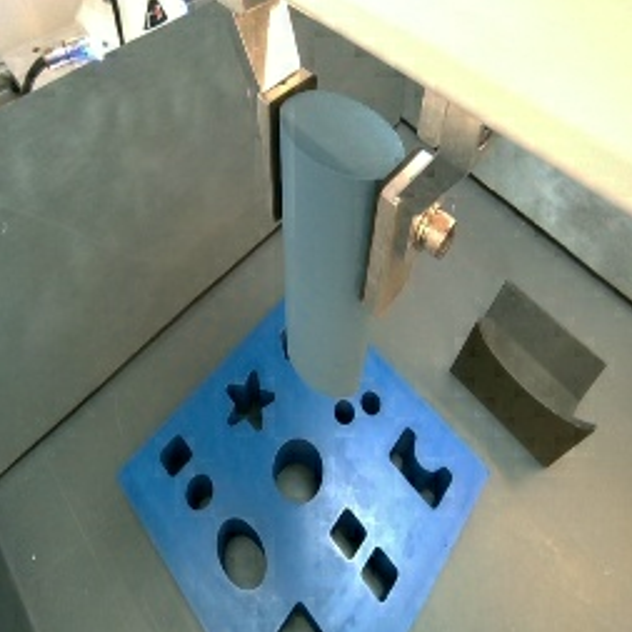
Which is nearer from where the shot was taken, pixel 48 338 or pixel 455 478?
pixel 455 478

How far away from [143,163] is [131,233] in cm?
5.6

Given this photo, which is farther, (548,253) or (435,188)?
(548,253)

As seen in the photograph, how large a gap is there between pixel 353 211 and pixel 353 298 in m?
0.032

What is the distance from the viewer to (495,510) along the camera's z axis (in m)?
0.375

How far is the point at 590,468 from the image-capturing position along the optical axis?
399 millimetres

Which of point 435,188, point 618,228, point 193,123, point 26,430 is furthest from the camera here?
point 618,228

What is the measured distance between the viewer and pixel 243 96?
1.475ft

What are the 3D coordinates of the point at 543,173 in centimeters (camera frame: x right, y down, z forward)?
(29.5, -13.9, 51.2)

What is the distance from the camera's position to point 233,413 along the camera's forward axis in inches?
14.01

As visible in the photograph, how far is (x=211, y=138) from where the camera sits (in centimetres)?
43.6

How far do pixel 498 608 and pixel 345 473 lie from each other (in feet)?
0.529

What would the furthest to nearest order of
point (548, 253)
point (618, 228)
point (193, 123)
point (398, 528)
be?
point (548, 253) → point (618, 228) → point (193, 123) → point (398, 528)

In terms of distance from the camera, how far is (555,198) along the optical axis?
512 mm

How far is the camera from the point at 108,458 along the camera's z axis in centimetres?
37.3

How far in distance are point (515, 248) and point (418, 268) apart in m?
0.141

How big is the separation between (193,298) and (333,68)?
0.280m

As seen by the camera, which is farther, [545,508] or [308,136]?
[545,508]

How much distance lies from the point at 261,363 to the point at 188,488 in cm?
10.4

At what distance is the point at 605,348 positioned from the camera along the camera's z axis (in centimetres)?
46.4

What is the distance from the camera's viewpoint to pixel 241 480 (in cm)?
32.4

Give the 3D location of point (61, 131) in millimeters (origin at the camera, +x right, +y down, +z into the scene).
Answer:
(-232, -126, 349)

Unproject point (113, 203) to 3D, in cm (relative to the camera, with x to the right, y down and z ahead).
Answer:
(-20.4, -8.5, 38.8)
